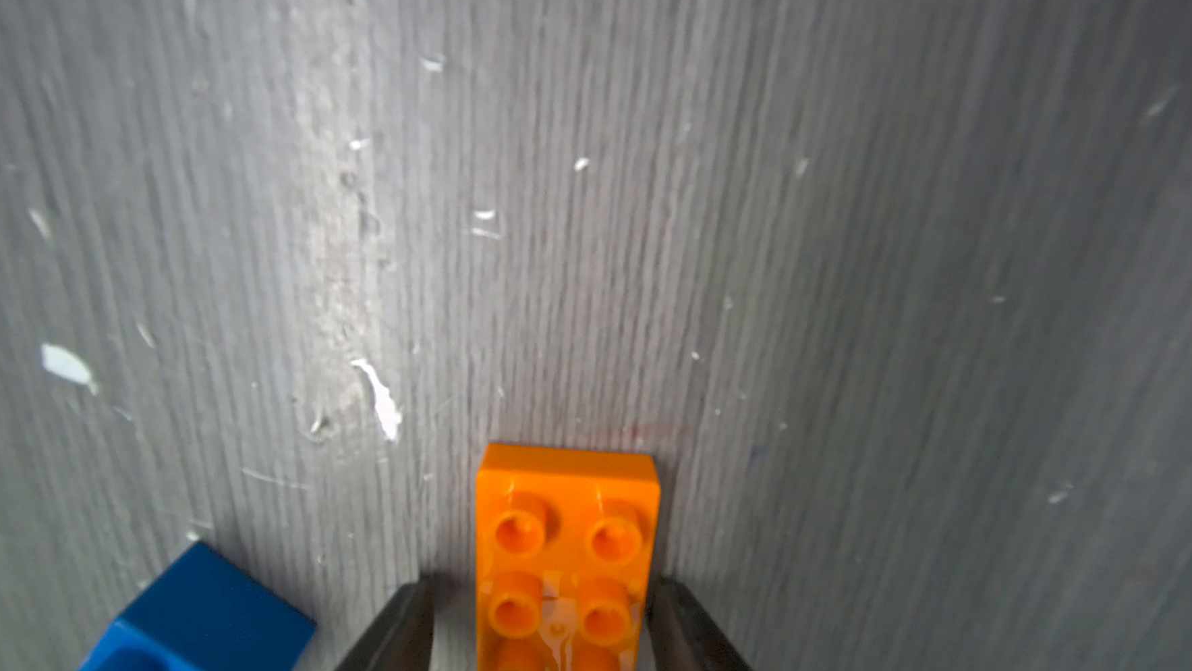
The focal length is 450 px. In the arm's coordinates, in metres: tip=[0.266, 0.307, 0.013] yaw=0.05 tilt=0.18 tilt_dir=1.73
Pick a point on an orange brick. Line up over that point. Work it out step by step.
Orange brick: pixel (569, 512)
Going straight down, the gripper lands at: (562, 603)
Error right in the picture ~ 0.001 m
Error up in the picture ~ 0.029 m
Picture right, in the arm's axes = (cos(yaw), sin(yaw)) = (cos(0.05), sin(0.05)) = (0.999, 0.050)
Picture up, in the arm's axes = (-sin(yaw), cos(yaw)) = (-0.050, 0.999)
Move = error right * picture right + error up * picture up = 0.001 * (0.999, 0.050) + 0.029 * (-0.050, 0.999) = (0.000, 0.029) m
Goal = tip + move = (0.266, 0.307) + (0.000, 0.029) = (0.266, 0.336) m
Distance to move = sqrt(0.000**2 + 0.029**2) = 0.029 m
Lined up already (within 0.02 m)? 0.029 >= 0.02, so no
